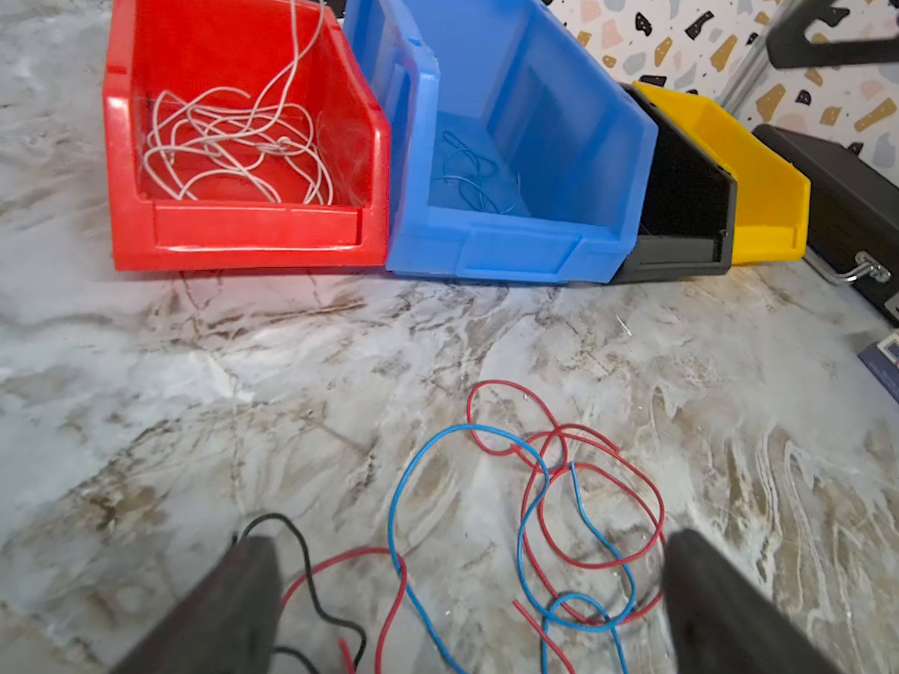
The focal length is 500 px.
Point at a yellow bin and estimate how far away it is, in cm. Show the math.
Pixel: (771, 220)
Edges: (700, 97), (792, 260)
Size in the image = sqrt((792 - 700)**2 + (260 - 97)**2) = 187 px
Actual size ~ 17.8 cm
Distance = focal length * actual size / size in the image = 500 * 17.8 / 187 = 47.6 cm
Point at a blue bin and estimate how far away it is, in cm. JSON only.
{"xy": [521, 157], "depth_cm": 41.4}
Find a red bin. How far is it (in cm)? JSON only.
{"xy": [201, 32], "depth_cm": 31.1}
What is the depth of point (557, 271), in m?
0.308
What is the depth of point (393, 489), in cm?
21.1
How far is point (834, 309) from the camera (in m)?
0.482
